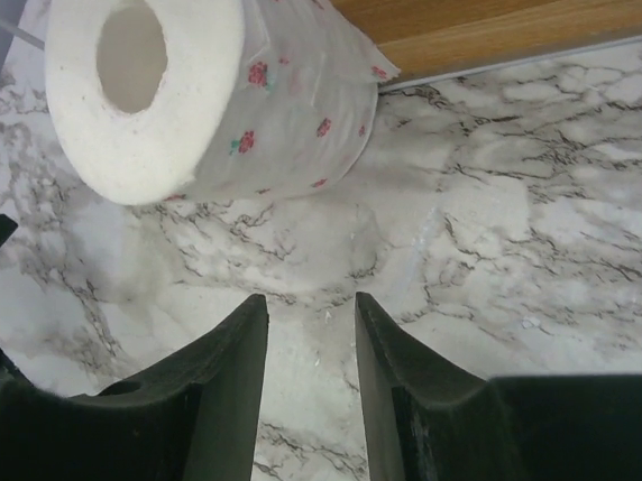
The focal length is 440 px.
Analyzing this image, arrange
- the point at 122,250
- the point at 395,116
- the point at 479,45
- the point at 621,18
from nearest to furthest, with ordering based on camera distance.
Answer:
the point at 621,18
the point at 479,45
the point at 395,116
the point at 122,250

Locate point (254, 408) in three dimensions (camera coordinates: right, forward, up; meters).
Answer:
(-0.016, 0.106, -0.041)

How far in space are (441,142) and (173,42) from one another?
0.137 meters

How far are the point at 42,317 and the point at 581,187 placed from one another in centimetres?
40.9

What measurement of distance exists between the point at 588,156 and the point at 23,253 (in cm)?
45.1

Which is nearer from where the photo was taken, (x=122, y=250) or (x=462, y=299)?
(x=462, y=299)

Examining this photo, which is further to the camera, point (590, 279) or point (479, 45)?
point (479, 45)

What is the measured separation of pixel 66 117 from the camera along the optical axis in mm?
185

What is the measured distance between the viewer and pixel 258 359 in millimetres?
114

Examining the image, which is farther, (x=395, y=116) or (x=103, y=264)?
(x=103, y=264)

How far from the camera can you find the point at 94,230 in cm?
35.8

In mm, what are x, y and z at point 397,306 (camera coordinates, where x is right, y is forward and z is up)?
(39, 225, -34)

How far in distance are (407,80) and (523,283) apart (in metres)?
0.122

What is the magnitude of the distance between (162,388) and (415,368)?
0.045 m

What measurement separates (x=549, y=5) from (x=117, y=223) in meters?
0.316

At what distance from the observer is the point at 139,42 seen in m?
0.182

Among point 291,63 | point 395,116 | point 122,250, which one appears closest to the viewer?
point 291,63

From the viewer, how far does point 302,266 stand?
256mm

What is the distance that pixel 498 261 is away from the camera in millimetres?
204

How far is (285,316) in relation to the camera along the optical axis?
0.841 ft

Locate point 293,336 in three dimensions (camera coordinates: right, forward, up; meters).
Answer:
(-0.016, 0.252, -0.055)

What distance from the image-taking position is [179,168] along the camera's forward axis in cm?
15.9

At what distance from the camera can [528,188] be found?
203 mm
